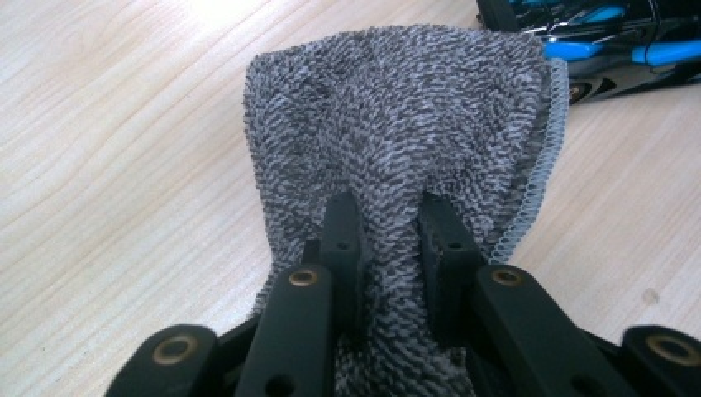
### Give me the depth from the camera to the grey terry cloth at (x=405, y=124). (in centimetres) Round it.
approximately 9 cm

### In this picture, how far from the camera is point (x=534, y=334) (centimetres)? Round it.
approximately 5 cm

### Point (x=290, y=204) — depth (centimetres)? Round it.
approximately 10 cm

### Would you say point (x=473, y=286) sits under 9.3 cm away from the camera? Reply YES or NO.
YES

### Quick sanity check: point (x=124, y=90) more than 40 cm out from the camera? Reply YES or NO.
NO

